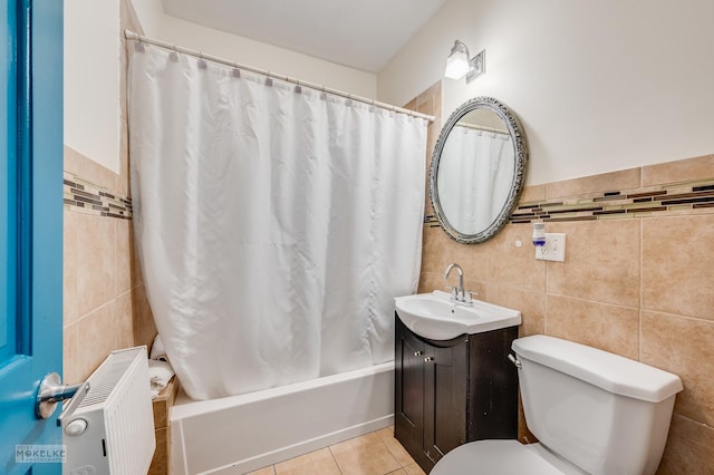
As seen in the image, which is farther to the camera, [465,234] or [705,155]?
[465,234]

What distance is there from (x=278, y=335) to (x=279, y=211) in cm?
67

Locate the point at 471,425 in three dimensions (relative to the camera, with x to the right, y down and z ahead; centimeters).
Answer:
(47, 77, 116)

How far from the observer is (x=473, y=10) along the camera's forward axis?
61.9 inches

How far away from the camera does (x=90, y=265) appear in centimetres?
92

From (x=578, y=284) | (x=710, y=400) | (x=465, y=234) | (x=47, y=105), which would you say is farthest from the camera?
(x=465, y=234)

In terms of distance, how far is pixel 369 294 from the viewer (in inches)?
70.0

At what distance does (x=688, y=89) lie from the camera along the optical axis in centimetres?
86

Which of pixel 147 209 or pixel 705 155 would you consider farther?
pixel 147 209

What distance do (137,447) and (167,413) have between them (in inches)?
12.5

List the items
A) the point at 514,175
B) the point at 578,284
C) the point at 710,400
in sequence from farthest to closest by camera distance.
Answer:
the point at 514,175 > the point at 578,284 > the point at 710,400

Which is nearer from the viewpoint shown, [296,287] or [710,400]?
[710,400]

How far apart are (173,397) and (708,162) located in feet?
7.19

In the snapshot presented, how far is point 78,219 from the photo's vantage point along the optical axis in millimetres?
847

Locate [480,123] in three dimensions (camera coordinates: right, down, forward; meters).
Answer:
(0.67, -0.62, 1.55)

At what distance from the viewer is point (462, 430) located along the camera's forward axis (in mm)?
1175

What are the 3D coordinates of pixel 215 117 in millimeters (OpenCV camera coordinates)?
(-684, -582, 1384)

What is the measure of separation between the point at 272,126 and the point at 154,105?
51cm

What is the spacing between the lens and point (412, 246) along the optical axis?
1891mm

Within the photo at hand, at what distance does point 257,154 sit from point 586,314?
5.21 feet

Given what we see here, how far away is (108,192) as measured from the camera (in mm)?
1054

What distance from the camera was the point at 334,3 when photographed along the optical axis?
5.67 feet

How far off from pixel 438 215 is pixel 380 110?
751 mm
